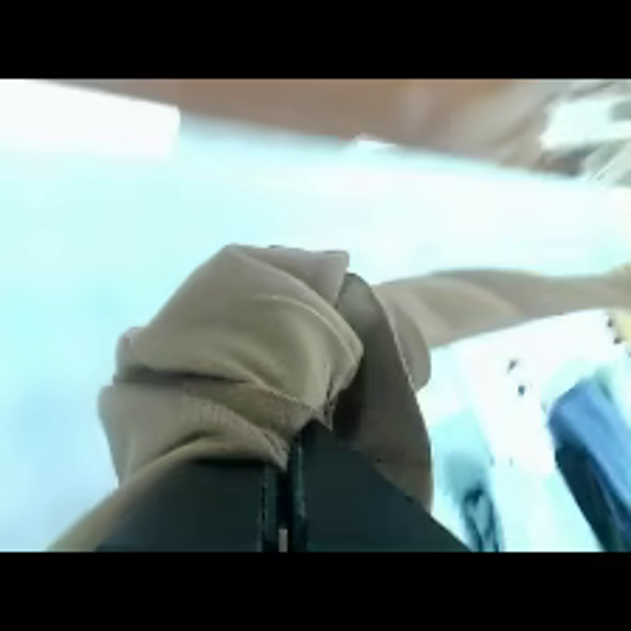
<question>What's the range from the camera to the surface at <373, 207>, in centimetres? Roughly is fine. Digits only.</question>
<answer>95</answer>
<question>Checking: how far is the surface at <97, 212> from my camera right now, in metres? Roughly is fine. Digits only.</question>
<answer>0.61</answer>
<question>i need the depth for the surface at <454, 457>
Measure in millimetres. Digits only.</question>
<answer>864</answer>
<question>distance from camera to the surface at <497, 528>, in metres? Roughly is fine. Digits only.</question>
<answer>0.86</answer>
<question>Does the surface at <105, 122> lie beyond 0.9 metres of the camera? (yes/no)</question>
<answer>no</answer>
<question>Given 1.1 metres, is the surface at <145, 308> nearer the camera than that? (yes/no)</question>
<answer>yes</answer>
